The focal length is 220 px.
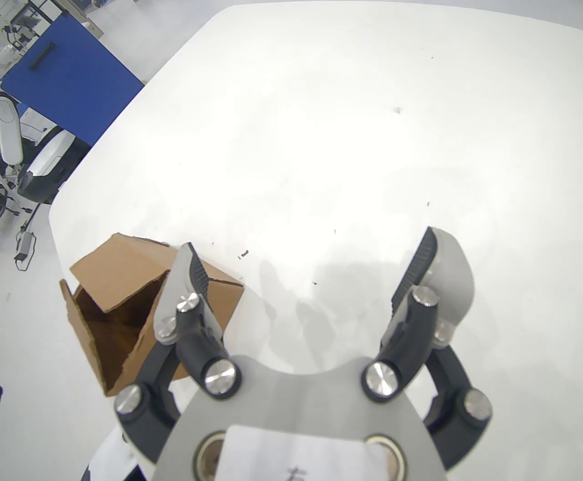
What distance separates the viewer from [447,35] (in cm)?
23.7

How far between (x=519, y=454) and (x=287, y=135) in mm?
315

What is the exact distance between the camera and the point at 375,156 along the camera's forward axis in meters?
0.209

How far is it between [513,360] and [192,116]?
1.473 feet

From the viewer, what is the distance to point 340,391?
5.5 cm

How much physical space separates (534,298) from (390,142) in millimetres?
161

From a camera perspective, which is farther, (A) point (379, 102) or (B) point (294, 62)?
(B) point (294, 62)

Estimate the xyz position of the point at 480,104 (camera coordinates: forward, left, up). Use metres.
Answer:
(0.195, -0.163, 0.114)

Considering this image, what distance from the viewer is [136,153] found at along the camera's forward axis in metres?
0.353

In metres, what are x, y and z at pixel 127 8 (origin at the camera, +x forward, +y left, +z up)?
(3.910, 3.584, 4.517)

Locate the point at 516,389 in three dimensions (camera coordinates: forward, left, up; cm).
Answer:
(12.2, -12.8, -9.6)

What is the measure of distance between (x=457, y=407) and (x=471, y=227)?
14.0cm

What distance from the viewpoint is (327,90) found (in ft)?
0.860

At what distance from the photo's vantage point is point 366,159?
0.211m

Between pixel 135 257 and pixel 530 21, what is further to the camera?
pixel 530 21

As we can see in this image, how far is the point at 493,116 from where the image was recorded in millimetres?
187

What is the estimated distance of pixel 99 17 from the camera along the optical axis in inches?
143.50

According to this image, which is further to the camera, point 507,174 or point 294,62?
point 294,62

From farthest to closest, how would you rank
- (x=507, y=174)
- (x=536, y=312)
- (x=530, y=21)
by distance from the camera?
(x=530, y=21) → (x=507, y=174) → (x=536, y=312)

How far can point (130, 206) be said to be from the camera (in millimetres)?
304

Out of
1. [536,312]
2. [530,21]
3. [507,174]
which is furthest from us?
[530,21]

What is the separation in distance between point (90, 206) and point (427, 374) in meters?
0.498

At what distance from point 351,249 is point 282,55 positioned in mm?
318
